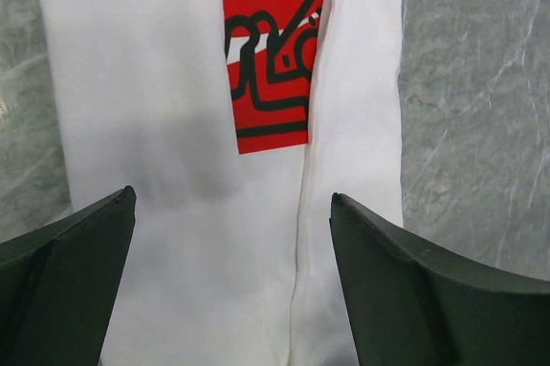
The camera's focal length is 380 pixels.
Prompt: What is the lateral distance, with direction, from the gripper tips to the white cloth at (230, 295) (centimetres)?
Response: 0.6 cm to the left, approximately.

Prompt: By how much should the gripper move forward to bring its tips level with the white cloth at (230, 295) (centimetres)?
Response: Close to 0.9 cm.

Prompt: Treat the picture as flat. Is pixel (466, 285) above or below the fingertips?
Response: In the picture, pixel (466, 285) is below the fingertips.

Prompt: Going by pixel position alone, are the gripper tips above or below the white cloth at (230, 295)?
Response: In the photo, the gripper tips are above the white cloth at (230, 295).

